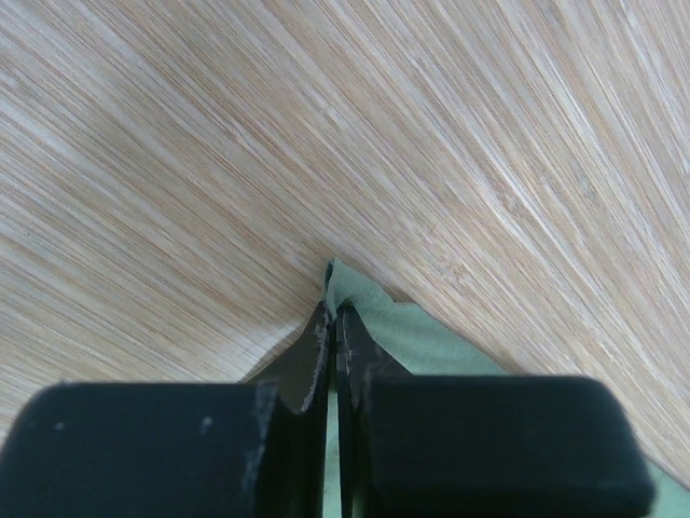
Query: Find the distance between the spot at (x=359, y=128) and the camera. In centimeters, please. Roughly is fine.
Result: Roughly 14cm.
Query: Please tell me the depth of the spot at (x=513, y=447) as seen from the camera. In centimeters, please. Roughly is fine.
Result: Roughly 3cm.
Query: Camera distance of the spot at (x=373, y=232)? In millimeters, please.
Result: Roughly 149mm.
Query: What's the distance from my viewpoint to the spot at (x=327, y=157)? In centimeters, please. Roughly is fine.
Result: Roughly 14cm.
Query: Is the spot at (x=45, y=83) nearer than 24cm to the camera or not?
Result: Yes.
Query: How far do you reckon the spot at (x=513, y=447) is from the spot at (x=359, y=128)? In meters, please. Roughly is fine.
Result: Roughly 0.12m.
